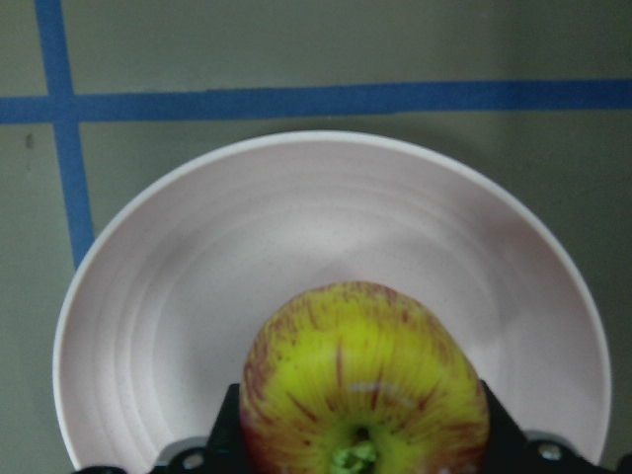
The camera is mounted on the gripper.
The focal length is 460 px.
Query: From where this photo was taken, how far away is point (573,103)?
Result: 15.8 centimeters
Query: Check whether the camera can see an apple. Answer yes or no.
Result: yes
